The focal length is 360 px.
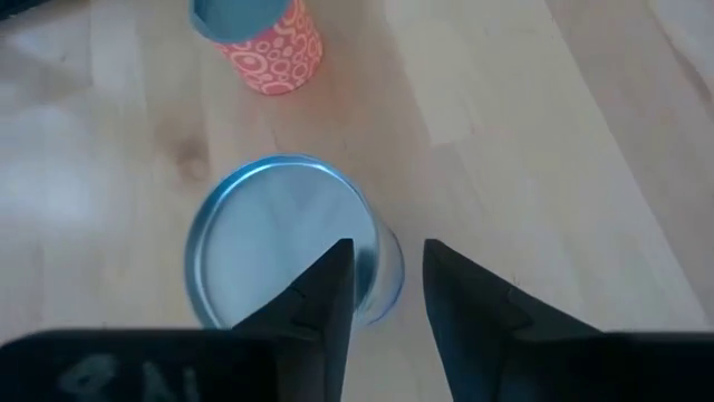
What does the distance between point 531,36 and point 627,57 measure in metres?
0.05

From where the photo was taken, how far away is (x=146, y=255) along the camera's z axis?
0.24 m

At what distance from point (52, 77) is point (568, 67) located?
39.4 centimetres

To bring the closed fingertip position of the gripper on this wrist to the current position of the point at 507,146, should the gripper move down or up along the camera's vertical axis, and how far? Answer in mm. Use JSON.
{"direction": "up", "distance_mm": 48}

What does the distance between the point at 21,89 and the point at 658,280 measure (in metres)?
0.47

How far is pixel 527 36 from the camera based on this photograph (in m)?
0.22

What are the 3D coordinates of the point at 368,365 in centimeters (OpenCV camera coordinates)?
(0.7, 8.8, 19.1)

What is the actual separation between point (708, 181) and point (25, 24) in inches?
20.70

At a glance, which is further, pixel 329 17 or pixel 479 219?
pixel 329 17

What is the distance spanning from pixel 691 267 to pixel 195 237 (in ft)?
0.73

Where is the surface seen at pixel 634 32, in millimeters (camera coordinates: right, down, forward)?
(159, -94, 204)

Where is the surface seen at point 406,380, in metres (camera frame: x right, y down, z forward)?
(0.026, 0.093, 0.185)

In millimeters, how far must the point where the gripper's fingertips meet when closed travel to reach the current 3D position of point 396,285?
90

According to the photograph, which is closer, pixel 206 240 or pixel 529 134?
pixel 206 240

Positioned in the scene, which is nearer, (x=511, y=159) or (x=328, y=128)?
(x=511, y=159)

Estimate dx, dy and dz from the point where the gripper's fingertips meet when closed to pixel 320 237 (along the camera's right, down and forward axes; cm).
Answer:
(-2.3, -0.5, 1.7)

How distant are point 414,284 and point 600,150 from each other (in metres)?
0.12

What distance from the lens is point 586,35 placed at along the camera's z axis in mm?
210

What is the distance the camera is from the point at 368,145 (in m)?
0.22

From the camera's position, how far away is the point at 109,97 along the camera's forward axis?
284mm

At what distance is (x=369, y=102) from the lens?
9.07 inches

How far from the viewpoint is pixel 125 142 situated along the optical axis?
0.27 m

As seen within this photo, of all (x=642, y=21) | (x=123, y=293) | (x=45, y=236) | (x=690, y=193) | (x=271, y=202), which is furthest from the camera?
(x=45, y=236)

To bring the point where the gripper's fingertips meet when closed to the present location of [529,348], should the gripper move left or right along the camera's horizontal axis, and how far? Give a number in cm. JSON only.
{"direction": "right", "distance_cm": 1.6}

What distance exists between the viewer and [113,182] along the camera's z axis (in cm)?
26.1

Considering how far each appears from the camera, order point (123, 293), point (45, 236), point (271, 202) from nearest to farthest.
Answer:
point (271, 202) → point (123, 293) → point (45, 236)

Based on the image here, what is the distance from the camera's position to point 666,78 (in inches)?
7.61
